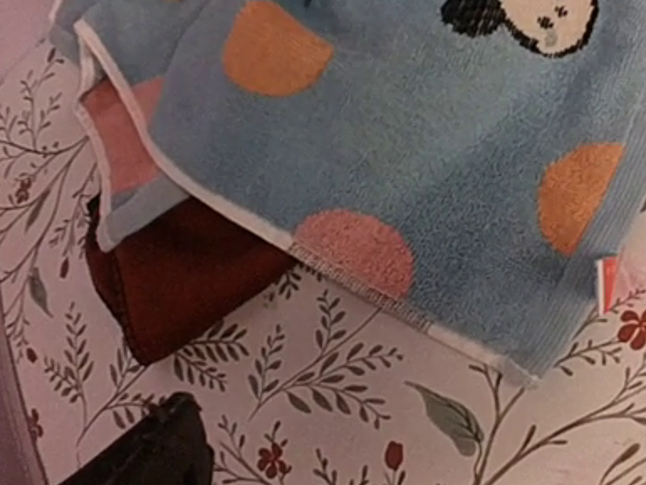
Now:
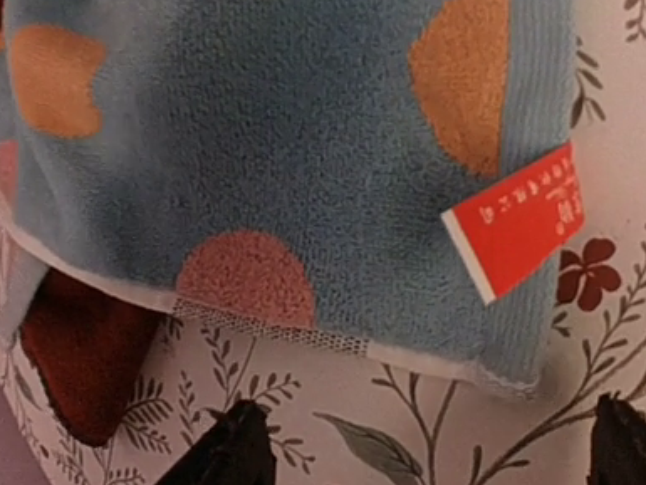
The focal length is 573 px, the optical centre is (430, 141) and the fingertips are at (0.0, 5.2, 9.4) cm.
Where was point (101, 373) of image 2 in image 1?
[197, 303]
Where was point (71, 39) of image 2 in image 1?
[299, 29]
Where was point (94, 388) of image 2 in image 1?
[181, 314]
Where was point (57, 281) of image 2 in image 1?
[186, 211]
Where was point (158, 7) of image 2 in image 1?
[404, 52]
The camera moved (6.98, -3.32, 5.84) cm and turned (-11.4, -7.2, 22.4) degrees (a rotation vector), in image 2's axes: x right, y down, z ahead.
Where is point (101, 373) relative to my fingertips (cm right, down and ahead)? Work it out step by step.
Same point in image 1: (197, 303)
Lens distortion: too large to triangulate
Depth by eye: about 16.0 cm
Right of the camera: about -11.0 cm
Down from the camera: about 7.8 cm
Offset = (right, down, depth) - fingertips = (-11.0, 7.8, 16.0) - (0.0, 5.2, 9.4) = (-11.0, 2.6, 6.6) cm
Between the fingers? no
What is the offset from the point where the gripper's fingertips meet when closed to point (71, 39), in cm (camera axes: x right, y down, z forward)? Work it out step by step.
Same point in image 1: (299, 29)
Lens distortion: too large to triangulate
Depth by eye: about 14.3 cm
Right of the camera: about -10.5 cm
Down from the camera: about -3.0 cm
Offset = (right, down, depth) - fingertips = (-10.5, -3.0, 14.3) - (0.0, 5.2, 9.4) = (-10.5, -8.2, 4.9) cm
Between the fingers? no
